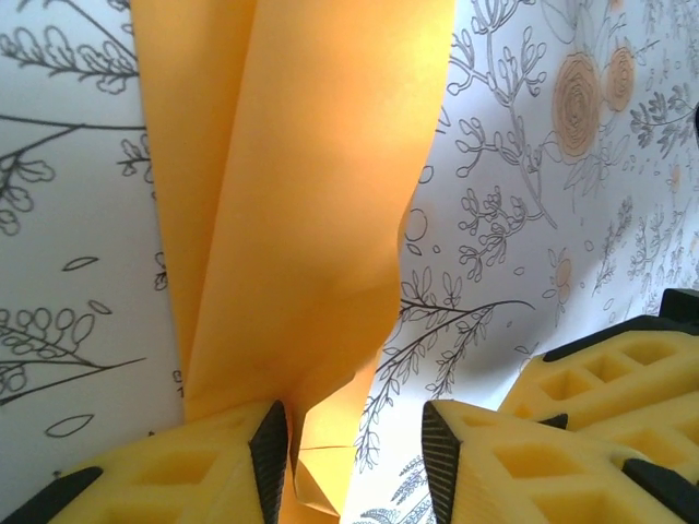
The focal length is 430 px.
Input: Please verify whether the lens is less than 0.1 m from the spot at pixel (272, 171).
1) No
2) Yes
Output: 2) Yes
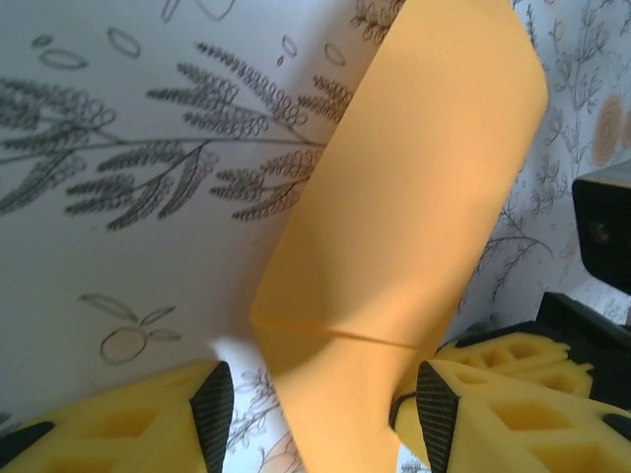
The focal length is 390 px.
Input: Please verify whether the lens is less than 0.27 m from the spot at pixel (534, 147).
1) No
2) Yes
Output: 2) Yes
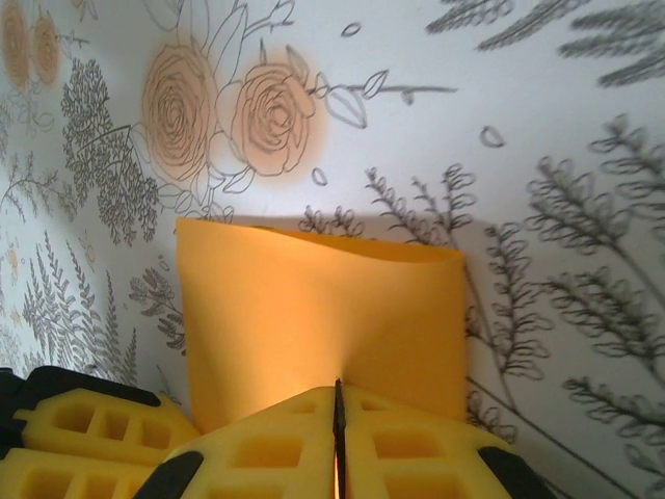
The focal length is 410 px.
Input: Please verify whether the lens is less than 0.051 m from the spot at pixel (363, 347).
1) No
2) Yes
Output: 1) No
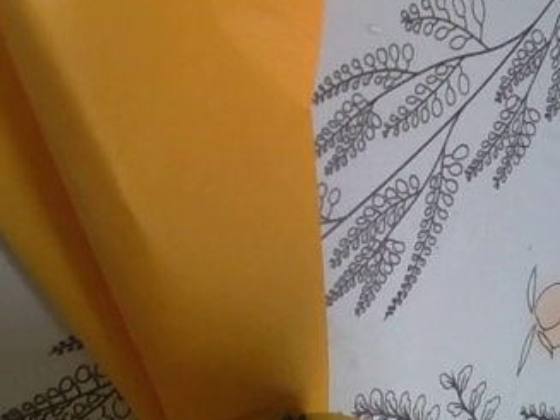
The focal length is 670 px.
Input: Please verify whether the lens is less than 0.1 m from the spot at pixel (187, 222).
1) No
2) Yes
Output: 2) Yes
